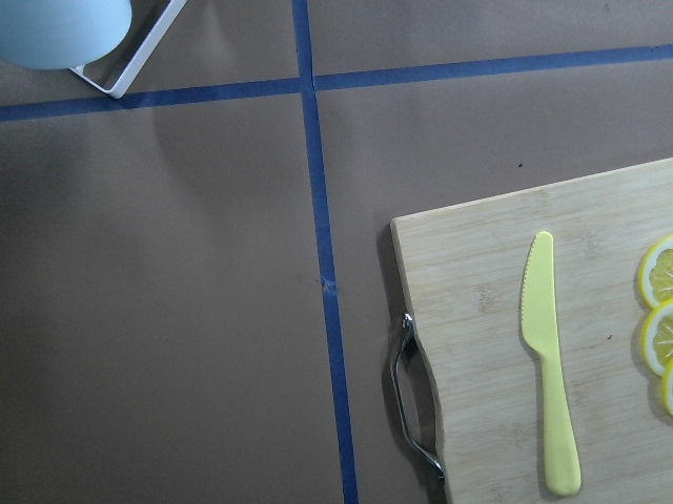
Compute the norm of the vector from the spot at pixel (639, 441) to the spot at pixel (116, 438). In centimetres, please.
Looks like 34.7 cm.
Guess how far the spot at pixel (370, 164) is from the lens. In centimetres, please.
Estimated at 32.3 cm.
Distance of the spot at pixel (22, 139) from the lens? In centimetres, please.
Approximately 31.2 cm.
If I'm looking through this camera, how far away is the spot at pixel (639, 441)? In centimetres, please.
The spot at pixel (639, 441) sits about 32.6 cm away.
